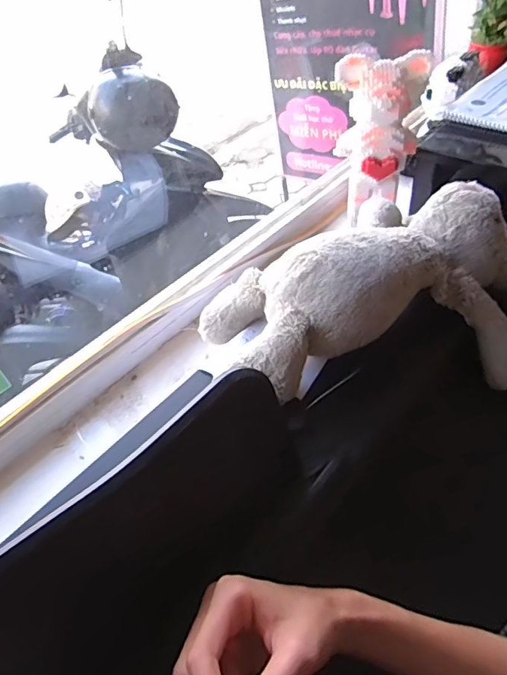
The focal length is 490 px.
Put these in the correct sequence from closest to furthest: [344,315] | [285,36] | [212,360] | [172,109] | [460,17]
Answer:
[344,315]
[212,360]
[172,109]
[460,17]
[285,36]

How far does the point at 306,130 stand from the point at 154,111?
104.3 cm

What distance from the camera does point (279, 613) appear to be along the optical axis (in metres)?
0.329

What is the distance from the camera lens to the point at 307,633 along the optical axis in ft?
1.036

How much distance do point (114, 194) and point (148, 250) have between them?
0.691ft

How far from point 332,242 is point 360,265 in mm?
38

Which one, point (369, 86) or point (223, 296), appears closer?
point (223, 296)

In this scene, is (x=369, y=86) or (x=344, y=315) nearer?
(x=344, y=315)

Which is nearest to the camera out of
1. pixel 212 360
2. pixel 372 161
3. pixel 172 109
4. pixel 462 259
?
pixel 462 259

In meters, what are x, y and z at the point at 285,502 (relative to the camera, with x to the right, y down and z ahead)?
(0.028, 0.142, 0.454)

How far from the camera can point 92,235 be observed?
1.595 meters

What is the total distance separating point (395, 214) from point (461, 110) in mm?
256

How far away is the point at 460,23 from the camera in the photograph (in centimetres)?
145.6

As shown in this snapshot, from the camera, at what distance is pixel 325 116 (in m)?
1.998

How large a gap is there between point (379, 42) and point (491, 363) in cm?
159.2

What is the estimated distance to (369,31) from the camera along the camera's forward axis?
167.4 centimetres

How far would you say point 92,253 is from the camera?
163.6 cm

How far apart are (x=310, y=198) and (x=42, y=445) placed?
2.115 feet

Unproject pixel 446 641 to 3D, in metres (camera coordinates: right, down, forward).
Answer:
(0.134, 0.209, 0.370)

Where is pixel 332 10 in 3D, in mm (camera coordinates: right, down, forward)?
(295, -1228, 1712)

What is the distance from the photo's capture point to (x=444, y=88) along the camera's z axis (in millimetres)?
944

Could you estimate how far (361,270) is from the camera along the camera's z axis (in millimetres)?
468
